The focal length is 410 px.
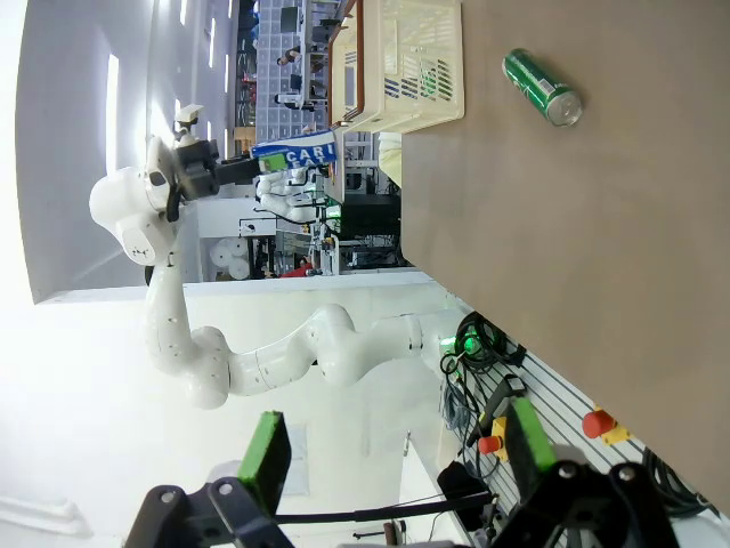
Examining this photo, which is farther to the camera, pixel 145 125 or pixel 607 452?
pixel 145 125

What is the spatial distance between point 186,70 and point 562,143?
389.6 centimetres

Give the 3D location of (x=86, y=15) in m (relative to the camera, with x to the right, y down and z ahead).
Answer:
(-1.616, -1.545, 1.621)

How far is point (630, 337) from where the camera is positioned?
0.377 meters

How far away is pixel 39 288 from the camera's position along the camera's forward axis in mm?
1612

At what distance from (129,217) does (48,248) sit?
5.485 ft

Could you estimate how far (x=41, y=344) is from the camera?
1.543 meters

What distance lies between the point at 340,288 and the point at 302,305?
0.609ft

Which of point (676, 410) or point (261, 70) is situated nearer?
point (676, 410)

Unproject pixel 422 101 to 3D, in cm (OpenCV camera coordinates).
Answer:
(10.6, -33.1, 70.2)

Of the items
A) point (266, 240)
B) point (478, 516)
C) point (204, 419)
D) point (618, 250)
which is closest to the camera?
point (618, 250)

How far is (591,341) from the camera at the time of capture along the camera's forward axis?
1.448ft

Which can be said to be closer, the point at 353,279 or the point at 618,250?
the point at 618,250

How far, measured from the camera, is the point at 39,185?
157.1cm

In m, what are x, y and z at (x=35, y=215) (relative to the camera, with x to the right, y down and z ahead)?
(-1.635, -0.331, 1.566)

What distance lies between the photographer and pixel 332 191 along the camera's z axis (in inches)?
100.09

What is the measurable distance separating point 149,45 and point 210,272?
2.884 meters

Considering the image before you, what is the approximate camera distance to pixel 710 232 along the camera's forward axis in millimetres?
268

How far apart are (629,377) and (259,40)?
4.934 metres

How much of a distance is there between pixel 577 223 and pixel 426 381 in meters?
1.569

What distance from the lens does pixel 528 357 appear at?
2.569ft

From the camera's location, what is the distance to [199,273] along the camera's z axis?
441.4 centimetres

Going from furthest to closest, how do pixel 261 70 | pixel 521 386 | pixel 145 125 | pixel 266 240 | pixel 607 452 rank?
1. pixel 266 240
2. pixel 261 70
3. pixel 145 125
4. pixel 521 386
5. pixel 607 452
